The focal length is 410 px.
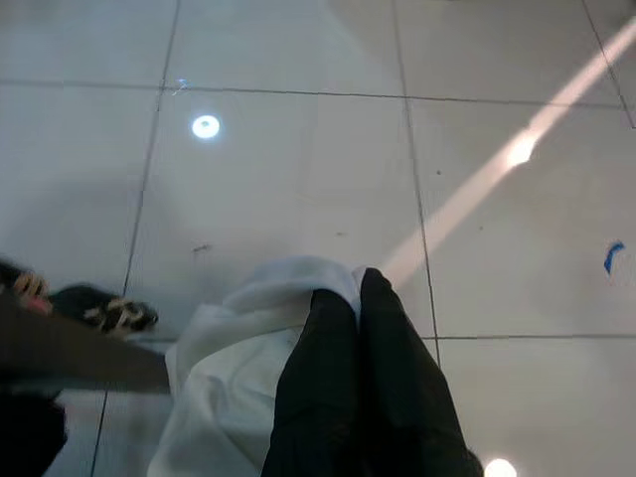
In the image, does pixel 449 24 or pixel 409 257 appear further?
pixel 449 24

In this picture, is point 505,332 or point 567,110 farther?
point 567,110

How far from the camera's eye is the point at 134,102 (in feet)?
2.770

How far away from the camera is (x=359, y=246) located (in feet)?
2.561

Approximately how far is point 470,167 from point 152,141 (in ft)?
2.191

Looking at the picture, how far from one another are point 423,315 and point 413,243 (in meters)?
0.141

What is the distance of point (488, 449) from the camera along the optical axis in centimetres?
65.2

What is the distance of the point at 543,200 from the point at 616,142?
260 millimetres

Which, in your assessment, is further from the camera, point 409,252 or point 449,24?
point 449,24

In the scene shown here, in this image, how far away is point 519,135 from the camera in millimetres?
907

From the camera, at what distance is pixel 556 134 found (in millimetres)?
918

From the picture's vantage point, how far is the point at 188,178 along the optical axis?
31.40 inches

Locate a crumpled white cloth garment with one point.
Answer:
(234, 368)

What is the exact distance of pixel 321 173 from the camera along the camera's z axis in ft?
2.724

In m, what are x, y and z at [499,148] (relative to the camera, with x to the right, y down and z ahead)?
(0.398, -0.196, 0.892)

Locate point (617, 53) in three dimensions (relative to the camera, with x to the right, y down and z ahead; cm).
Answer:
(76.6, -47.2, 103.0)

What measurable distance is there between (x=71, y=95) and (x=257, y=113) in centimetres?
39.0

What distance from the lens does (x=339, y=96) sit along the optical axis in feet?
2.941
